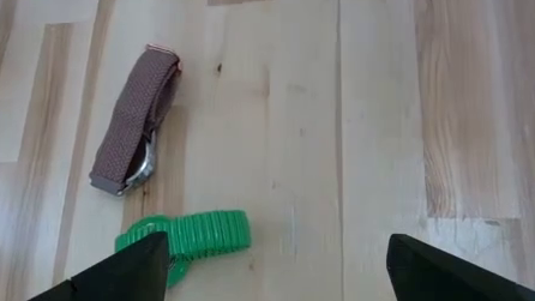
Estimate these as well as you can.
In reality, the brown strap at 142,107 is 2.6 cm wide.
